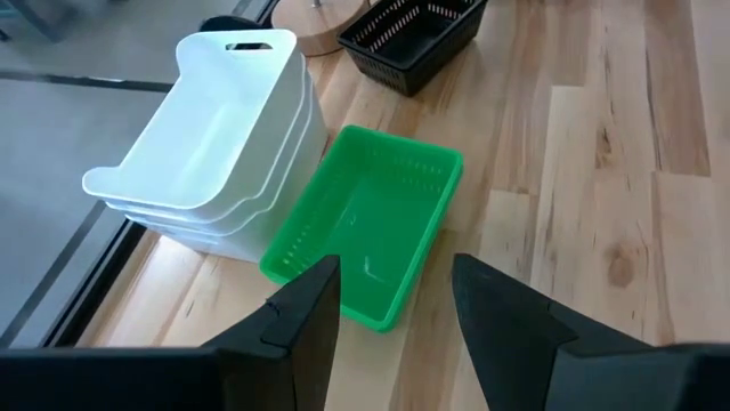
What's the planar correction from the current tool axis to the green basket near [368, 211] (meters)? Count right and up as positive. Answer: [-0.010, -0.075]
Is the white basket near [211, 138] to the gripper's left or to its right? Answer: left
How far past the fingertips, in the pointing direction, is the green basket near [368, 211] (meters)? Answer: 0.254
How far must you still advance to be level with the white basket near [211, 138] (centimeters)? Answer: 32.9
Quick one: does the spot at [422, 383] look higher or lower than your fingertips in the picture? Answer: lower
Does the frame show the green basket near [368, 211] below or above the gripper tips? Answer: above
